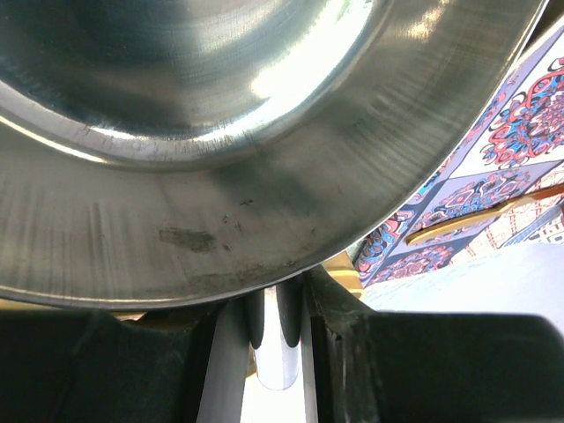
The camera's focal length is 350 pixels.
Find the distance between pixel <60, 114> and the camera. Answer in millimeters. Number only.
91
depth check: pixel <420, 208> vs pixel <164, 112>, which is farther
pixel <420, 208>
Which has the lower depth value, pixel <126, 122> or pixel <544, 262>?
pixel <126, 122>
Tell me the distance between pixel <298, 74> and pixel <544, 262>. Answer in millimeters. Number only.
548
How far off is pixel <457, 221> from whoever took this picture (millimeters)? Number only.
306
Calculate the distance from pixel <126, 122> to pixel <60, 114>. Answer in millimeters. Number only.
16
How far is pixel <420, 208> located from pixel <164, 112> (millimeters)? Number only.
212
